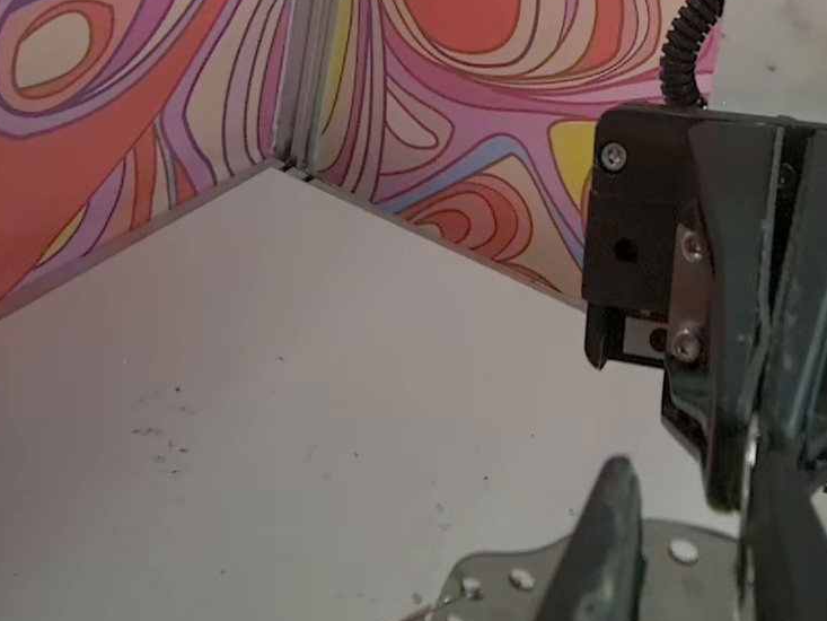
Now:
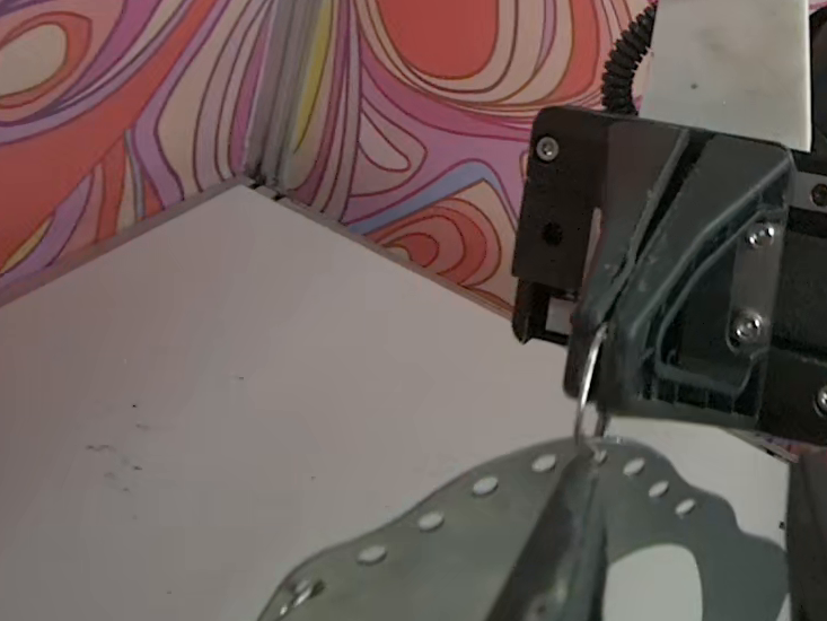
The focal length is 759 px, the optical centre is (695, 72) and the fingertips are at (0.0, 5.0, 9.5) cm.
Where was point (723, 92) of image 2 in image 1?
[807, 73]
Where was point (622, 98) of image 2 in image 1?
[685, 86]
